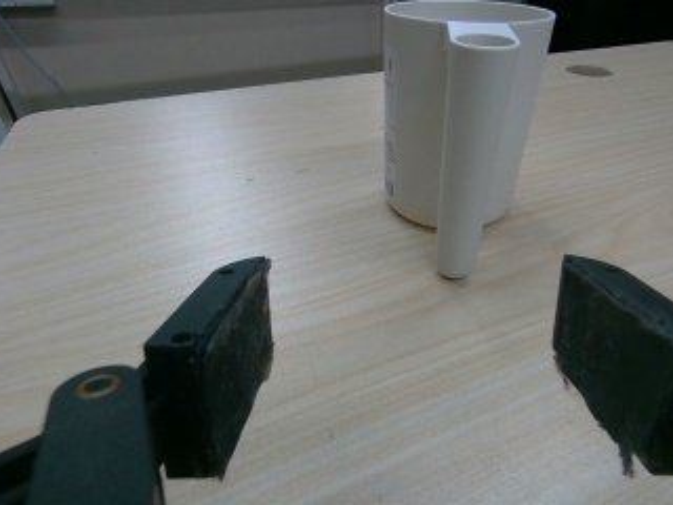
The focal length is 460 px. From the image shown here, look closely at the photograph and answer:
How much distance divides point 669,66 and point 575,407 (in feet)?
1.744

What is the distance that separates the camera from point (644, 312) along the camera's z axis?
70 millimetres

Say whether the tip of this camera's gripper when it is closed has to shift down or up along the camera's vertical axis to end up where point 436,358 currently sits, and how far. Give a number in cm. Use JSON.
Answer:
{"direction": "down", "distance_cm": 3.1}

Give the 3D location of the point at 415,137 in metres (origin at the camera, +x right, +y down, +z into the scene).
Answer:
(0.036, -0.053, 0.208)

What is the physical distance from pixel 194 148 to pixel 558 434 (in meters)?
0.292

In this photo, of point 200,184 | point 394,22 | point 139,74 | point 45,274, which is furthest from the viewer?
point 139,74

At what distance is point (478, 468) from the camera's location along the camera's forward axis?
129 millimetres

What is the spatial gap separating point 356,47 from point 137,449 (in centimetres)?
175.7

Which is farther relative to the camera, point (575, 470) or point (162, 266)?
point (162, 266)

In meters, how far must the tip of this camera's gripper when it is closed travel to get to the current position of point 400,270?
0.095

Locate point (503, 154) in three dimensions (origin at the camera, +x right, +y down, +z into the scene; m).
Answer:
(0.079, -0.046, 0.209)

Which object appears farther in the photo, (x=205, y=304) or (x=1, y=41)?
(x=1, y=41)

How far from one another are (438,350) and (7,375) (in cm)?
15.3

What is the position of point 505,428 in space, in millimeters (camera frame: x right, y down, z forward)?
(53, 55, 139)

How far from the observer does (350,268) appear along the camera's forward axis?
21.1cm

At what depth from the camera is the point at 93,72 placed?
1.458 metres

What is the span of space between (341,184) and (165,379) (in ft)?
0.722

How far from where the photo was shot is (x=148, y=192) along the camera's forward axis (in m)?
0.281

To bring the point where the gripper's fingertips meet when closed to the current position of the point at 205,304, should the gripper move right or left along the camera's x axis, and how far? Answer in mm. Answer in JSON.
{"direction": "left", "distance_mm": 42}

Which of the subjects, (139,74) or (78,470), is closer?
(78,470)

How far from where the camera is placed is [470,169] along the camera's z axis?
0.163 m

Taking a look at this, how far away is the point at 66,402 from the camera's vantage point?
0.064 m

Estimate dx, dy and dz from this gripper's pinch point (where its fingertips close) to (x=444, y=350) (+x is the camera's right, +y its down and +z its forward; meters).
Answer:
(0.020, 0.029, 0.055)

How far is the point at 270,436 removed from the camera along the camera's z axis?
0.470 feet

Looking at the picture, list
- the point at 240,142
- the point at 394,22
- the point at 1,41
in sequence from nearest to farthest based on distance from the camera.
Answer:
the point at 394,22 < the point at 240,142 < the point at 1,41

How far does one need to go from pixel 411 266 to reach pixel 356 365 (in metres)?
0.063

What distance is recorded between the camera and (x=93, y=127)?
379 millimetres
